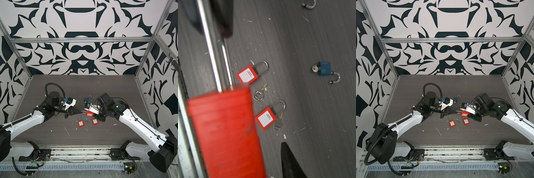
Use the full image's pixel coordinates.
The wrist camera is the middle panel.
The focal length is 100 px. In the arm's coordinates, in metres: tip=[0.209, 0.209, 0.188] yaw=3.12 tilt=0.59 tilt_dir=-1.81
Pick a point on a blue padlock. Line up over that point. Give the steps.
Blue padlock: pixel (323, 68)
Going straight down, the gripper lands at: (258, 118)
Offset right in the image ≈ 0.192 m
Offset up in the image ≈ 0.127 m
Image right, in the arm's axes = (cos(yaw), sin(yaw)) = (cos(3.12), sin(3.12)) = (-1.000, 0.022)
Image up, in the arm's axes = (-sin(yaw), cos(yaw)) = (-0.022, -1.000)
Move = offset right · image right + offset up · image up = 0.192 · (-1.000, 0.022) + 0.127 · (-0.022, -1.000) = (-0.195, -0.123) m
New position = tip + move = (0.209, 0.209) + (-0.195, -0.123) = (0.014, 0.086) m
Length of the move = √((-0.195)² + (-0.123)²) = 0.231 m
Lined up before the move (within 0.02 m)? 0.231 ≥ 0.02, so no
